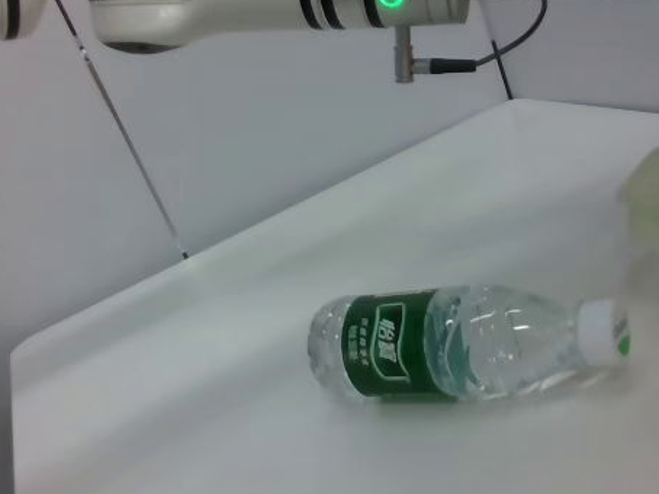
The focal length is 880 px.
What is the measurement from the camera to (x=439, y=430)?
18.78 inches

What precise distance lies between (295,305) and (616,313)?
0.316 meters

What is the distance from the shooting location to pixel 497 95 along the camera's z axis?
39.24 inches

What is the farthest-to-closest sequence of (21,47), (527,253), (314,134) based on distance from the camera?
(314,134)
(21,47)
(527,253)

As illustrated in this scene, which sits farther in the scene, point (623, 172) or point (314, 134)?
point (314, 134)

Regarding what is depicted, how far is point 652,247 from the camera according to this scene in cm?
49.2

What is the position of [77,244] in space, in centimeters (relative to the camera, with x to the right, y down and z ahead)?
(-25.1, -0.2, 88.7)

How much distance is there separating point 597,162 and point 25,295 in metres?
0.556

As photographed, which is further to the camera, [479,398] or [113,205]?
[113,205]

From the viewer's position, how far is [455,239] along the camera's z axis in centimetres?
70.4

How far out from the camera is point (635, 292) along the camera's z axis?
52.8 centimetres

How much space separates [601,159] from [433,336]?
340 millimetres

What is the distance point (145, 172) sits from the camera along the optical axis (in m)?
0.900

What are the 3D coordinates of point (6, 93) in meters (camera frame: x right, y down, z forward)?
(-0.298, -0.141, 0.827)

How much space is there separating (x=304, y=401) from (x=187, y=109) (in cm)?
42.6

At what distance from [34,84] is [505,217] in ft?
1.493

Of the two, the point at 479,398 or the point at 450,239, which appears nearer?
the point at 479,398

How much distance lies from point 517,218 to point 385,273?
0.114 meters

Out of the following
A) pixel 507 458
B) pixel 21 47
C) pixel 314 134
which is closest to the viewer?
pixel 507 458

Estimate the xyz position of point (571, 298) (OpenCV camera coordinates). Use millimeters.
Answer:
(152, 33, 552)

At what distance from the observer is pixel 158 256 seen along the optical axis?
924 mm

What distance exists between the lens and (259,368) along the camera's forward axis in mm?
627

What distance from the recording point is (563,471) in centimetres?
41.0
